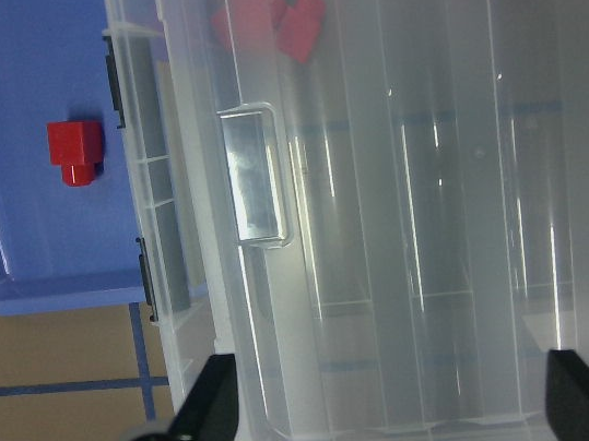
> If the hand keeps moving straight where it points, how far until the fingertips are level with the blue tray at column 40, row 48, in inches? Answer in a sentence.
For the fingertips to be even with the blue tray at column 40, row 48, the arm must advance 12.0 in.
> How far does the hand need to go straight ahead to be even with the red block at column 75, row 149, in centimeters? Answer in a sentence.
In the pointing direction, the distance still to close between the jaws and the red block at column 75, row 149 is 28.0 cm.
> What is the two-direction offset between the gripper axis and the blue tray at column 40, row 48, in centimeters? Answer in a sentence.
The sideways and vertical offset from the gripper's axis to the blue tray at column 40, row 48 is 29.0 cm left and 14.2 cm up.
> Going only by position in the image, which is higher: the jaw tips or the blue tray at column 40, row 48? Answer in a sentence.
In the image, the blue tray at column 40, row 48 appears higher than the jaw tips.
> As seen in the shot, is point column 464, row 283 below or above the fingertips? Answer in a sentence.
Point column 464, row 283 appears above the fingertips in the shot.
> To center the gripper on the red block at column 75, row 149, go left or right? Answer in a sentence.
The side of the gripper that the red block at column 75, row 149 is on is the left.
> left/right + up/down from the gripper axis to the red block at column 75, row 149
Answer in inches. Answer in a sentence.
Aligning the claw with the red block at column 75, row 149 in gripper coordinates takes 9.8 in left and 2.1 in up.
